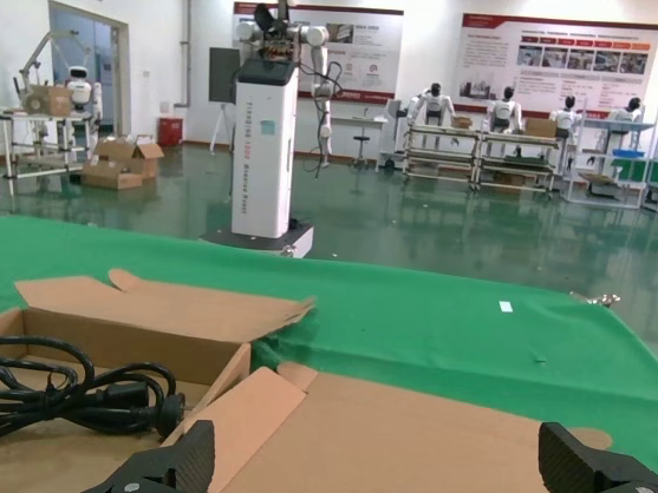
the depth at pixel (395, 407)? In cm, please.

44.1 cm

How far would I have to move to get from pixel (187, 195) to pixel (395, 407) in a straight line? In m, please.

4.417 m

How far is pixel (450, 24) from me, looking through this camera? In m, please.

5.866 m

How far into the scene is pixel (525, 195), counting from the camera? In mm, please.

5530 mm

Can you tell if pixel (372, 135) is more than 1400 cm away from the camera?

no

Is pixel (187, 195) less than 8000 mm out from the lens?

yes

